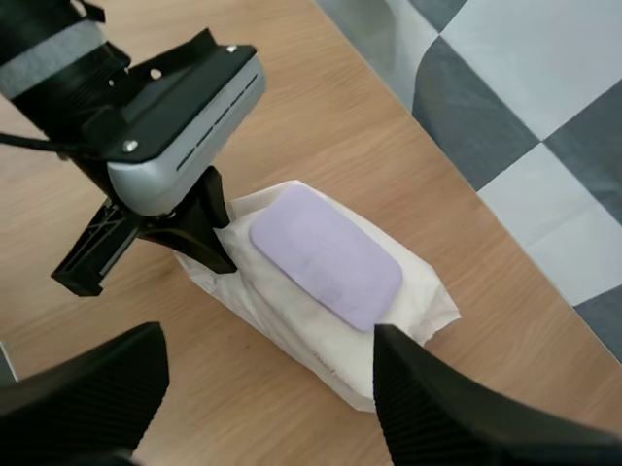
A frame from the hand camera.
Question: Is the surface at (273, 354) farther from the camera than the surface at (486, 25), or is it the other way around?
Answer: surface at (486, 25)

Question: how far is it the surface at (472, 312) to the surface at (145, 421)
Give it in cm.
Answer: 33.4

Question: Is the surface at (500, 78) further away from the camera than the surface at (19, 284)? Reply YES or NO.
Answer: YES

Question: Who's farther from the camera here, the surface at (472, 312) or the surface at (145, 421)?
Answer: surface at (472, 312)

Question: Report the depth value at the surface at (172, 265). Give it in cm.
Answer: 32.1

